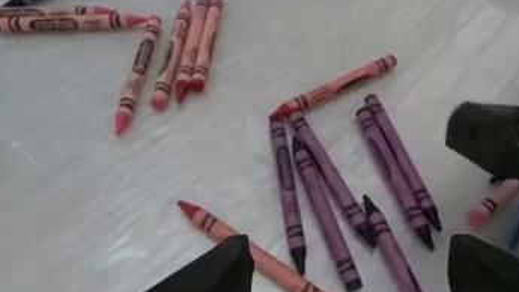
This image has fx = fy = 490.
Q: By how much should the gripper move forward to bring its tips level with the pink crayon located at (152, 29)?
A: 214 millimeters
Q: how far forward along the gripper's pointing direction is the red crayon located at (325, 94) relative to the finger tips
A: 189 millimeters
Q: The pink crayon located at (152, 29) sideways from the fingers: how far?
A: 105 millimeters left
